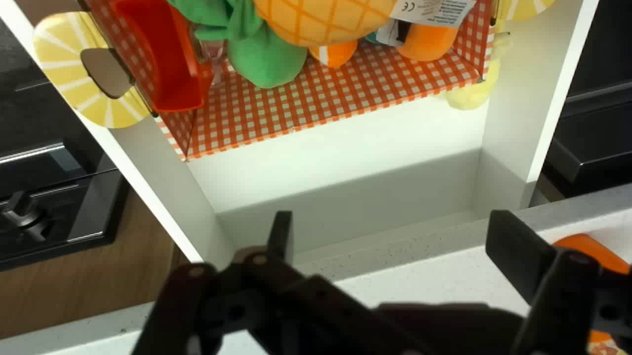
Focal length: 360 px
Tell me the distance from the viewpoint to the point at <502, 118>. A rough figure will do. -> 42 cm
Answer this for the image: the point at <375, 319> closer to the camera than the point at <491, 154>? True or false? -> true
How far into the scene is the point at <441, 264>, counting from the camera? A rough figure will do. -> 36 cm
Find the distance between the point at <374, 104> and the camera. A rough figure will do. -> 33 cm
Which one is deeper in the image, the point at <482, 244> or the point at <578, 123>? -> the point at <578, 123>
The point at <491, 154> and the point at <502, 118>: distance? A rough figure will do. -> 6 cm
